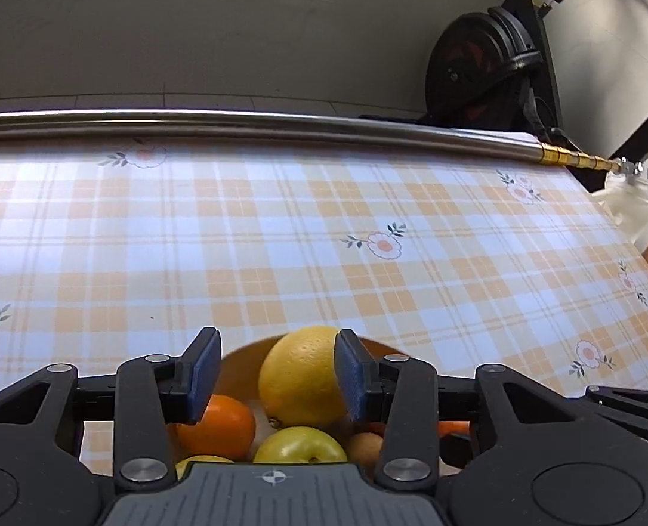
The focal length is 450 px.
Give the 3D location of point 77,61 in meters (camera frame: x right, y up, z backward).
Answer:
(-0.737, 0.609, -1.107)

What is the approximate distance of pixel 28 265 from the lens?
0.26 metres

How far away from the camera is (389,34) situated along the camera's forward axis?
4.479ft

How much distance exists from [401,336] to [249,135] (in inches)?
9.40

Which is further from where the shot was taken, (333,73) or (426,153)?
(333,73)

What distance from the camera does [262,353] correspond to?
0.784 ft

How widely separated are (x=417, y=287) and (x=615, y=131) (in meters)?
1.13

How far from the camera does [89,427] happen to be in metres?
0.20

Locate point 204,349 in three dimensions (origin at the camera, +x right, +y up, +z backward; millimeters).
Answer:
(-33, -25, -121)

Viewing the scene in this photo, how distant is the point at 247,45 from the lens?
1262mm

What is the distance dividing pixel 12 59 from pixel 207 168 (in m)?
1.17

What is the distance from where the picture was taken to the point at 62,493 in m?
0.05

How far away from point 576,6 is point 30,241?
151.7 centimetres

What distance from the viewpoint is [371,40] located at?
136.4 cm

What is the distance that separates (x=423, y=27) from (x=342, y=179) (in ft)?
4.10

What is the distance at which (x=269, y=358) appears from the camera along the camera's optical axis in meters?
0.22

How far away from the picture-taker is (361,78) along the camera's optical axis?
4.818 feet

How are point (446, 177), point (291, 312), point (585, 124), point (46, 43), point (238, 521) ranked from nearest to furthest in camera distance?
point (238, 521)
point (291, 312)
point (446, 177)
point (46, 43)
point (585, 124)

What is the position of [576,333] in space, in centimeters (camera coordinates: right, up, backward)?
(23.0, -6.6, -35.7)

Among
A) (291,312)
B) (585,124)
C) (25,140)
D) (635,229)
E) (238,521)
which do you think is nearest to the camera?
(238,521)

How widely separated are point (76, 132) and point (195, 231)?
160 millimetres

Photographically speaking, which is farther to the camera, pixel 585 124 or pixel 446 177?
pixel 585 124

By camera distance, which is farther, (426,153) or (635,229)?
(635,229)
